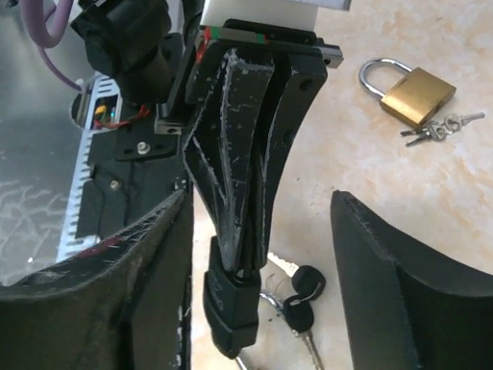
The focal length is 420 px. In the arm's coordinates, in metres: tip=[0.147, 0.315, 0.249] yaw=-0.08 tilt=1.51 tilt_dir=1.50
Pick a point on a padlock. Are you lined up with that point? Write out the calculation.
Padlock: pixel (421, 93)
Spot straight below the gripper: (301, 338)
Offset right in the image ≈ 0.138 m
Offset up in the image ≈ 0.232 m
Image right, in the arm's axes = (cos(yaw), sin(yaw)) = (cos(-0.08), sin(-0.08)) = (0.997, -0.080)
Image up, in the arm's axes = (-sin(yaw), cos(yaw)) = (0.080, 0.997)
Move = offset right * image right + offset up * image up = 0.138 * (0.997, -0.080) + 0.232 * (0.080, 0.997) = (0.156, 0.220) m
Target = tip + move = (0.147, 0.315) + (0.156, 0.220) = (0.303, 0.535) m
Distance to move = sqrt(0.156^2 + 0.220^2) = 0.270 m
Lined up (within 0.02 m)? 0.270 >= 0.02, so no
